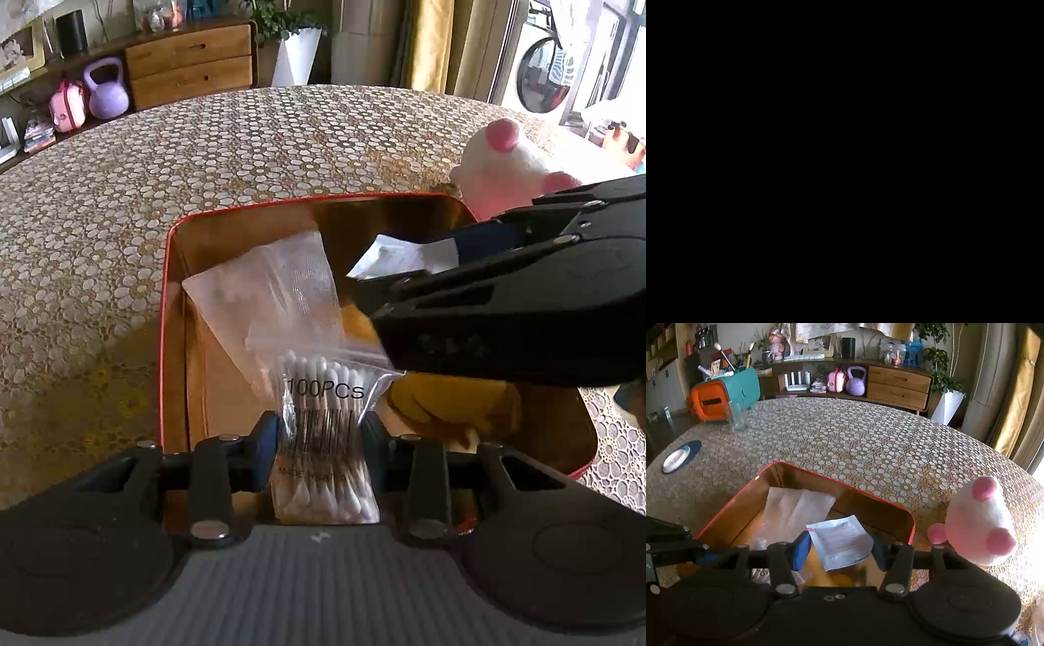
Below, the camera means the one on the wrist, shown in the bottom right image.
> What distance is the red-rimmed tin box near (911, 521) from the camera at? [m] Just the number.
0.165
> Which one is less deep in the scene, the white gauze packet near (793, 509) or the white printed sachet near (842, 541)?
white printed sachet
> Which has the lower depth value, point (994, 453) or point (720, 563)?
point (720, 563)
